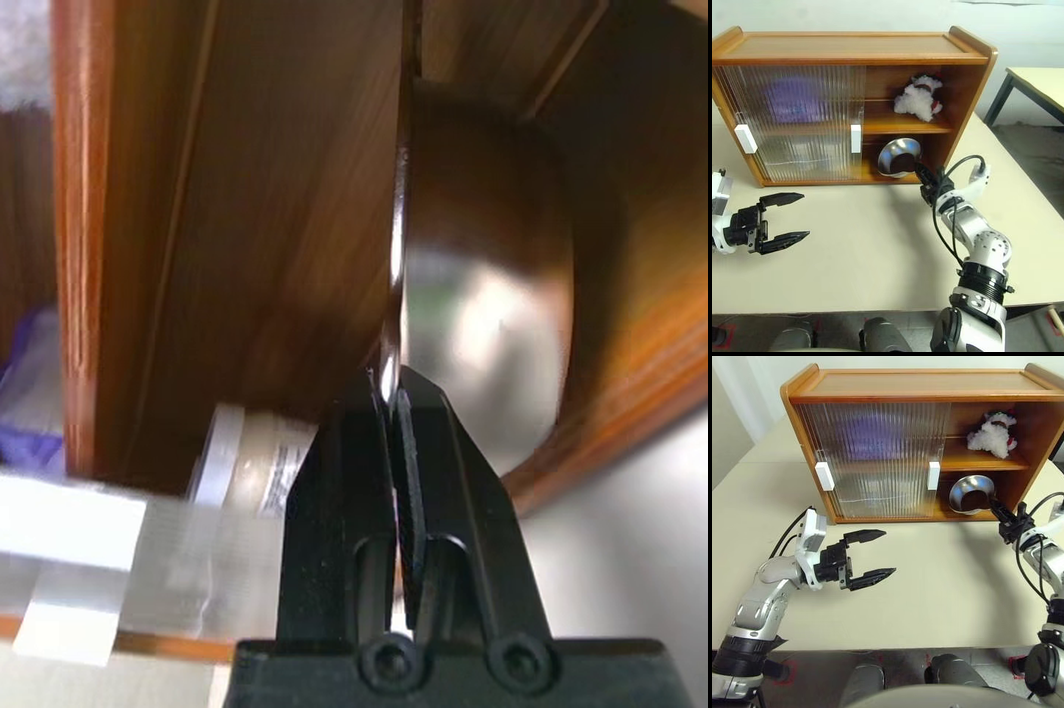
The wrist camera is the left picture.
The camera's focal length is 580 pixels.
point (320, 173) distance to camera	27.7cm.
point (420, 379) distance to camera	9.9cm.
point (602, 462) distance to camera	16.5cm.
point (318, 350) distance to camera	37.9cm.
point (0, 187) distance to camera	30.5cm.
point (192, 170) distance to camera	27.3cm.
